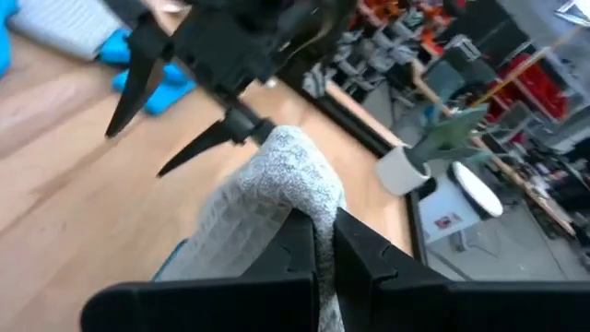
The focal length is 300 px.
[request] Guess how far the point at (572, 151) is from the lens. In m, please. Just the number.
[reply] 4.61
[request] Guess how far the point at (523, 220) is from the lens. In m, please. Just the number.
[reply] 4.64
[request] Guess how far the point at (476, 93) is from the lens. In m, please. Just the number.
[reply] 2.34
[request] Guess how far the point at (443, 244) is from the lens. In m, please. Just the number.
[reply] 2.61
[request] Guess how far the point at (466, 237) is from the lens. In m, please. Just the number.
[reply] 3.00
